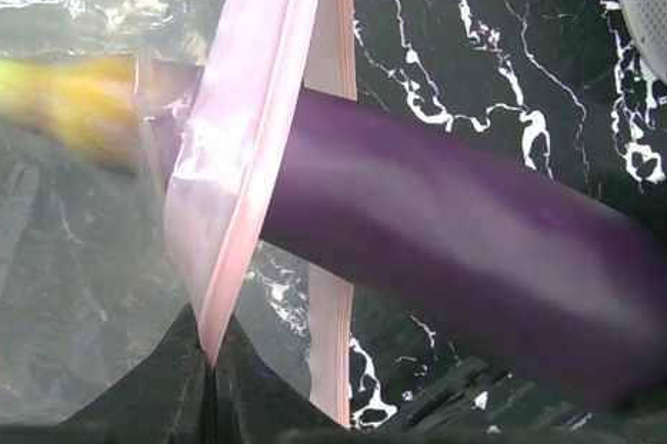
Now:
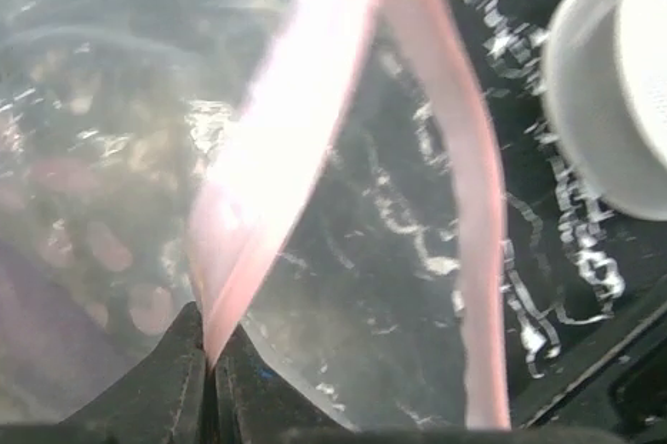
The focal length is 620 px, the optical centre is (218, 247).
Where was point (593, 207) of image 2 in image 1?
[649, 92]
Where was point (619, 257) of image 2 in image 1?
[666, 151]
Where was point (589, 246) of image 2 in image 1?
[638, 137]
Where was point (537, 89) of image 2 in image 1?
out of view
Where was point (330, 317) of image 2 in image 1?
hidden
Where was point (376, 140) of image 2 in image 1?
[409, 6]
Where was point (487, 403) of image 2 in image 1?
hidden
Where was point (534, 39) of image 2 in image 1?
out of view
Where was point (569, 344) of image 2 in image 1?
hidden
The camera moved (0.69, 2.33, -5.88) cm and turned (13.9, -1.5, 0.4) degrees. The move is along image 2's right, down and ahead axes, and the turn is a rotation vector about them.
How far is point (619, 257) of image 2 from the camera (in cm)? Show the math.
Same point in image 1: (666, 151)
Lens distortion: too large to triangulate
Estimated depth ≈ 44.9 cm
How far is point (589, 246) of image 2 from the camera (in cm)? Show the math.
Same point in image 1: (638, 137)
Lens distortion: small
With the camera's turn undone = (638, 137) rotated by (-13.9, 1.5, -0.4) degrees = (656, 285)
Disparity in x = 656 - 589 = 67 px
Pixels from centre = 656 - 218 = 438 px
Depth = (focal length * move right - pixels from centre * move ahead) / disparity = (620 * 0.69 - 438 * (-5.88)) / 67 = (427.8 - (-2575.44)) / 67 = 3003.24 / 67 = 44.8 cm
